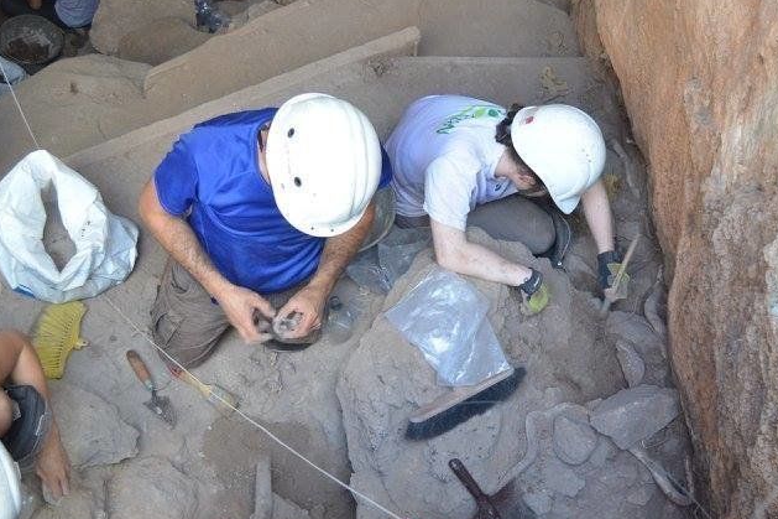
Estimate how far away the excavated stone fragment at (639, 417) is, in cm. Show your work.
Edge pixels: (595, 430), (675, 392)
Actual span ≈ 33.1 cm
Span in pixels = √((675 - 595)² + (430 - 392)²) = 89 px
Focal length ≈ 1020 px
Distance = focal length · actual span / span in pixels = 1020 · 33.1 / 89 = 379.3 cm
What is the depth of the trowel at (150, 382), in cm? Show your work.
Edge pixels: (126, 350), (173, 425)
Actual span ≈ 36.1 cm
Span in pixels = √((173 - 126)² + (425 - 350)²) = 89 px
Distance = focal length · actual span / span in pixels = 1020 · 36.1 / 89 = 413.7 cm
